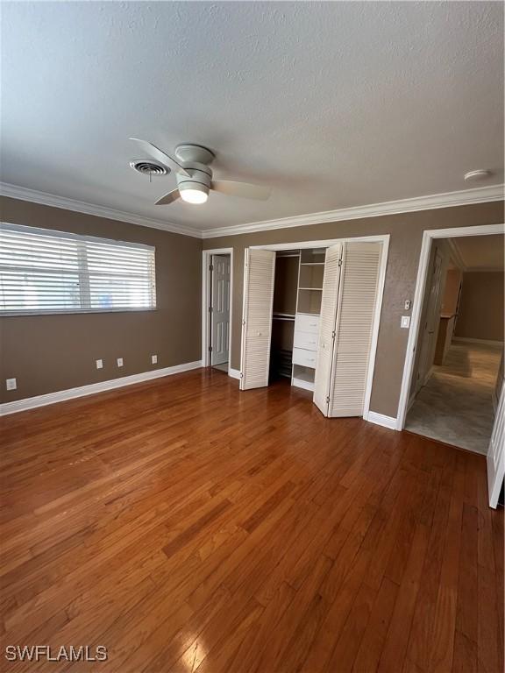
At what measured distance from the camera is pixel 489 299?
330 inches

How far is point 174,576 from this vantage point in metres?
1.43

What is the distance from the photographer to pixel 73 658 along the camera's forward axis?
1.10 m

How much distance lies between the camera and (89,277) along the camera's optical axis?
3518 millimetres

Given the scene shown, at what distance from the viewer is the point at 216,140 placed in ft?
5.82

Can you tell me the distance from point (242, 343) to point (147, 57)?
3155 millimetres

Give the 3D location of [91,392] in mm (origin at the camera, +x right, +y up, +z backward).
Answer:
(-2251, -779, -3719)

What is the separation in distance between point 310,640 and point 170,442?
6.01 ft

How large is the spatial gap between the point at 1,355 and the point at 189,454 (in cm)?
241

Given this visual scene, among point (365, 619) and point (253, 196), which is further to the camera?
point (253, 196)

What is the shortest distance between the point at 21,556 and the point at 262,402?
104 inches

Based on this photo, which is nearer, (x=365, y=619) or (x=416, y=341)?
(x=365, y=619)

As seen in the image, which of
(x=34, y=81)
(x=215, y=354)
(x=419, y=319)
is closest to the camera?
(x=34, y=81)

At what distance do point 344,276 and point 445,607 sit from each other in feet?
8.80

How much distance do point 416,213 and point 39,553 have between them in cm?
406

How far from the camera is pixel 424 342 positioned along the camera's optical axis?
3.96 metres

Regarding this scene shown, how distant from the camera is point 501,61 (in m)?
1.10

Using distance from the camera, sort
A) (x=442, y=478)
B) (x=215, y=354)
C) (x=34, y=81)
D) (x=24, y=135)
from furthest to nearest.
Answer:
(x=215, y=354)
(x=442, y=478)
(x=24, y=135)
(x=34, y=81)

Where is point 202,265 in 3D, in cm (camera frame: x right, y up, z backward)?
(-91, 129, -487)

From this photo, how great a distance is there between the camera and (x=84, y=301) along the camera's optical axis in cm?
351

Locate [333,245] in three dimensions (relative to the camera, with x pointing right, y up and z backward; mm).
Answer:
(1005, 1125, -3295)

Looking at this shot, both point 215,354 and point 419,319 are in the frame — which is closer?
point 419,319

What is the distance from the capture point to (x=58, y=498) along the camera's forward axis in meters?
1.92
